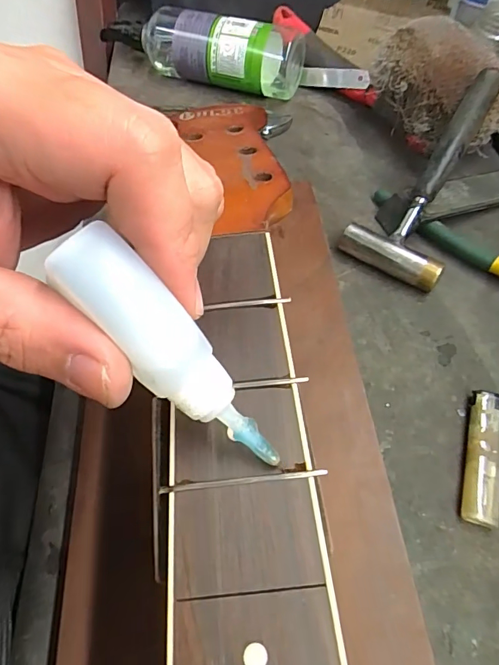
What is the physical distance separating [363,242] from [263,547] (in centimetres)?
25.5

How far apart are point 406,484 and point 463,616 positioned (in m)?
0.067

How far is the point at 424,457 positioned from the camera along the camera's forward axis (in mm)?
271

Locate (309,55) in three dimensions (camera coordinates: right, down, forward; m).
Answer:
(0.063, -0.290, 0.446)

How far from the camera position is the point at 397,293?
334 mm

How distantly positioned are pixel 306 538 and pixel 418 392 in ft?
0.613

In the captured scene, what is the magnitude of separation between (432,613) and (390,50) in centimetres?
40.6

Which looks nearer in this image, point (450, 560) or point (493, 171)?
point (450, 560)

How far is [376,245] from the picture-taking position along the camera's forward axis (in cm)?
32.9

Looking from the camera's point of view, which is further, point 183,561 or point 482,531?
point 482,531

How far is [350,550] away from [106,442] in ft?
0.461

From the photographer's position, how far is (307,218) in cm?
33.7

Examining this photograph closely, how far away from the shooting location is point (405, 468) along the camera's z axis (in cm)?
26.8

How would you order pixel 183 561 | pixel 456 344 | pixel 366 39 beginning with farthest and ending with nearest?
pixel 366 39
pixel 456 344
pixel 183 561

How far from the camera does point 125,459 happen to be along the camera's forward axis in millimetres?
243

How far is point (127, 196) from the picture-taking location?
102mm

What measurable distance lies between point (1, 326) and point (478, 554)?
26.2cm

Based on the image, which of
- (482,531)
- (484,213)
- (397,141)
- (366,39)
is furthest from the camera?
(366,39)

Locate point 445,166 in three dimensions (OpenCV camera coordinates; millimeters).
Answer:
(151, -128, 329)

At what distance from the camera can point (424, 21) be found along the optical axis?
37.3 cm

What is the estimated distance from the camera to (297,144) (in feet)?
1.394

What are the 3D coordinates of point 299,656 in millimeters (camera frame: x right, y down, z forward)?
(13, 86, 119)

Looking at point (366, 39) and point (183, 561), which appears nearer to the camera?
point (183, 561)
